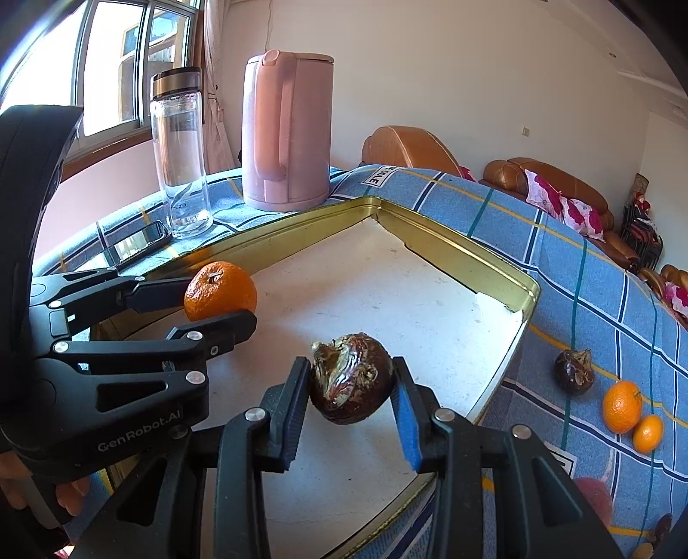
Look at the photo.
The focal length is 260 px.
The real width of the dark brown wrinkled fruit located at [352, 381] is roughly three centimetres.
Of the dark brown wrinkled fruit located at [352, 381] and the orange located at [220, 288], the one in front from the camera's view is the dark brown wrinkled fruit.
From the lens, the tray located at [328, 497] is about ten centimetres away.
